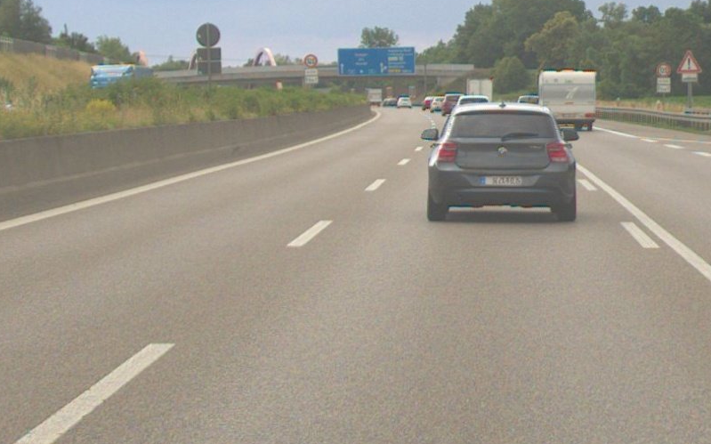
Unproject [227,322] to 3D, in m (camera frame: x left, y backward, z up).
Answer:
(0.84, -20.20, -0.66)

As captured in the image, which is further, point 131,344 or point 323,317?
point 323,317

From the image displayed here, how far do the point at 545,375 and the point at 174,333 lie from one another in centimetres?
367

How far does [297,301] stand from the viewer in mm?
22230

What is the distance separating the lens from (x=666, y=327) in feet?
63.8

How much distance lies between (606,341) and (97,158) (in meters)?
27.7

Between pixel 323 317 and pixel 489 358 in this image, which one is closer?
pixel 489 358

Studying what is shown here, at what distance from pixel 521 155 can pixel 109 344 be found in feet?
52.9

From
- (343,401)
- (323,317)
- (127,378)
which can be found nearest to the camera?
(343,401)

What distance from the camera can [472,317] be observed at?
66.6 ft

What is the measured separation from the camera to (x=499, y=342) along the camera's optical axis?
18.6 meters

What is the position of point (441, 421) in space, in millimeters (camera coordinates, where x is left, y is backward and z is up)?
(-398, -14089, -913)

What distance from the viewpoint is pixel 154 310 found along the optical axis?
21158 mm

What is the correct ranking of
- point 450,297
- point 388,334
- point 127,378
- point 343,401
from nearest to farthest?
point 343,401
point 127,378
point 388,334
point 450,297

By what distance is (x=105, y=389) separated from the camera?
613 inches

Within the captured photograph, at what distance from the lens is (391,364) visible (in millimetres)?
17063

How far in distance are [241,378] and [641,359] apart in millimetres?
2441

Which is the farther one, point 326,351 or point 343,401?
point 326,351

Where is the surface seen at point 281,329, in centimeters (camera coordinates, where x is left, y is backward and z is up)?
(47, -1946, -68)

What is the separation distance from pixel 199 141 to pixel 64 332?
1622 inches

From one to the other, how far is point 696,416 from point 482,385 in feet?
5.57

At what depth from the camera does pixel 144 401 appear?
49.6 ft

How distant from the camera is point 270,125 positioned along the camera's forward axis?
78.2 m
